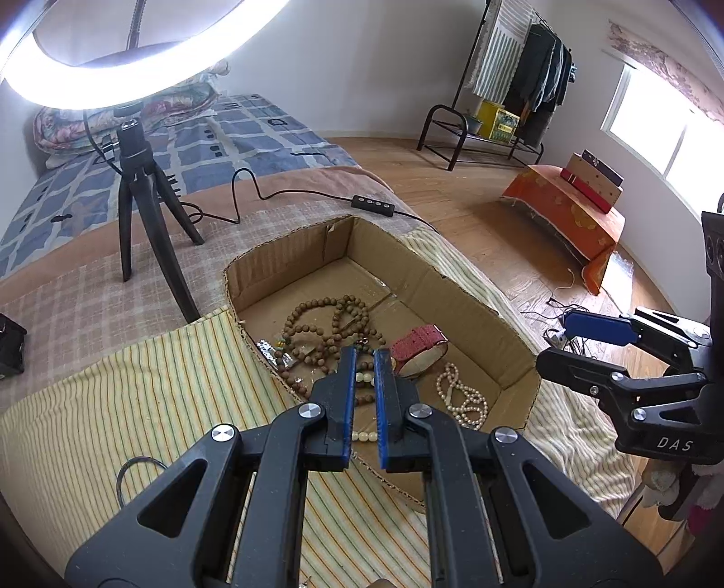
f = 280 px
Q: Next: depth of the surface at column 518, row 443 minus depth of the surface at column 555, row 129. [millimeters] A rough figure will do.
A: -1974 mm
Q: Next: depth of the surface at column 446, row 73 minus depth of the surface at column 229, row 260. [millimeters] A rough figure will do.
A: 1269 mm
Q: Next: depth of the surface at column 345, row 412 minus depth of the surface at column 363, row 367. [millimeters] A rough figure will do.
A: -163 mm
